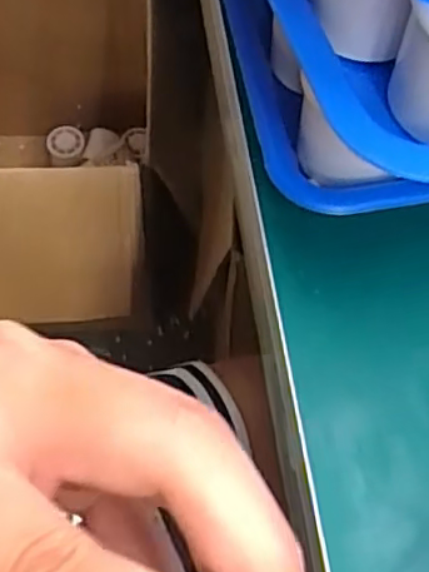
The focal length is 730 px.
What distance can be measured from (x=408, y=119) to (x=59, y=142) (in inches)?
38.05

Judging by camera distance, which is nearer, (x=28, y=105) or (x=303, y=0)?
(x=303, y=0)

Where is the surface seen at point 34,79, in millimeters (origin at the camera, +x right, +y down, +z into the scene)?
(-278, -319, 1102)

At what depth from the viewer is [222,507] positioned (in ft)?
0.458

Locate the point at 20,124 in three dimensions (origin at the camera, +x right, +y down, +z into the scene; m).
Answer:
(-0.318, -0.267, 1.184)

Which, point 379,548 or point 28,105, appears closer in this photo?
point 379,548

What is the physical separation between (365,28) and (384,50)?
13 mm

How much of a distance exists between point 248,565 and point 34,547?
0.125ft

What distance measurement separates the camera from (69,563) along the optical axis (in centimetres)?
13.1

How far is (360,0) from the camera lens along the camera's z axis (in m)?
0.261

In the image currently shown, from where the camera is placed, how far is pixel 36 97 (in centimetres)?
113.5

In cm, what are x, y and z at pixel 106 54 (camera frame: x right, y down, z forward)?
(-15.8, -34.0, 104.3)

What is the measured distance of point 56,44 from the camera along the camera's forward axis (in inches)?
40.67

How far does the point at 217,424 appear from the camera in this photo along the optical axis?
0.149 m

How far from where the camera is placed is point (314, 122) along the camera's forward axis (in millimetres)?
314

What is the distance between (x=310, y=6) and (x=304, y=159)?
0.234 feet

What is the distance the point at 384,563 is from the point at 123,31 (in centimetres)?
87.9

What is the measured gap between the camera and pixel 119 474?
0.478 feet

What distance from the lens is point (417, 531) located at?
27.4 centimetres

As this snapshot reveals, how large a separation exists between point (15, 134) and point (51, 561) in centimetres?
115.2
